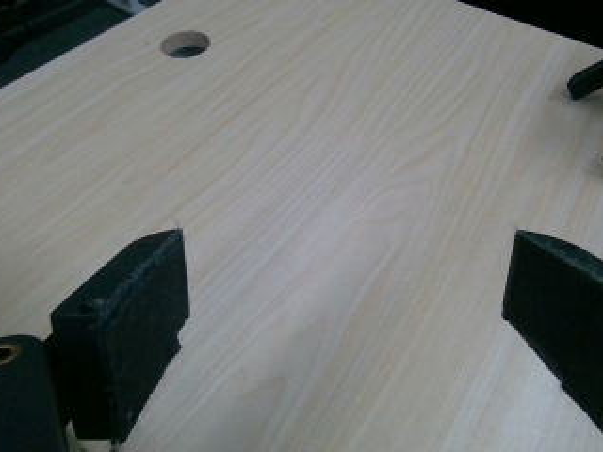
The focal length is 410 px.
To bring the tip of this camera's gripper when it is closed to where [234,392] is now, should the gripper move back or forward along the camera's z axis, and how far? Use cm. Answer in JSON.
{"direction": "forward", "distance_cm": 11.4}

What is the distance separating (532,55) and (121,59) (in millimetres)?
411

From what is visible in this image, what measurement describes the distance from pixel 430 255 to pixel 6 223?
0.974 ft

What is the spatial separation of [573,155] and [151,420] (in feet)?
1.191

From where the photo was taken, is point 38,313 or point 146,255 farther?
point 38,313

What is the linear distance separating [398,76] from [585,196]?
0.627 ft

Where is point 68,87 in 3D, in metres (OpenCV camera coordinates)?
(-0.212, -0.127, 0.373)

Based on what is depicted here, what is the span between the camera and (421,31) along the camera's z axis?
1.414 feet

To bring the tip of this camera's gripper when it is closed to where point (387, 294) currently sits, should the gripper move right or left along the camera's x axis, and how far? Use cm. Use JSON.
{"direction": "right", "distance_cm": 4.2}

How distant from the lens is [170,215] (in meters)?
0.293

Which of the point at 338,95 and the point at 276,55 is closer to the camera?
the point at 338,95

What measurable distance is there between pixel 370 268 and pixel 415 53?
0.834 feet

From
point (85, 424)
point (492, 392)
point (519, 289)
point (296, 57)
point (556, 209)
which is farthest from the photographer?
point (296, 57)

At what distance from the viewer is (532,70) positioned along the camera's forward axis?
0.395 meters

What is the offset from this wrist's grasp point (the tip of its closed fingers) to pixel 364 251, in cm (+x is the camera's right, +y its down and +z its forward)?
(3.0, 1.1, 16.5)

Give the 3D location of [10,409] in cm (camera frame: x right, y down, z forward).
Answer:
(-3.6, 2.3, 5.1)

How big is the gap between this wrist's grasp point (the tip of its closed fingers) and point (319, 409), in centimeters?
14.4

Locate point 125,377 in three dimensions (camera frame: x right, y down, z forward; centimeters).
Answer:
(-2.9, 2.5, 6.8)

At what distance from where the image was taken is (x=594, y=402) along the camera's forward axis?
2.78 inches

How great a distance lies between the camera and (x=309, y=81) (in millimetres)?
380

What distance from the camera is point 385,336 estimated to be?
0.244m

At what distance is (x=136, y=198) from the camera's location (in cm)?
30.1

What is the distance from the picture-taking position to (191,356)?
0.778 ft

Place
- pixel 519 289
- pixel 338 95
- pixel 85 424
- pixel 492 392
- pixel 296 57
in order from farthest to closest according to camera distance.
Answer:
pixel 296 57
pixel 338 95
pixel 492 392
pixel 519 289
pixel 85 424

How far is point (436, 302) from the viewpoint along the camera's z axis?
25.7 centimetres

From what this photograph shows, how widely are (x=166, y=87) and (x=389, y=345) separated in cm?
29.6
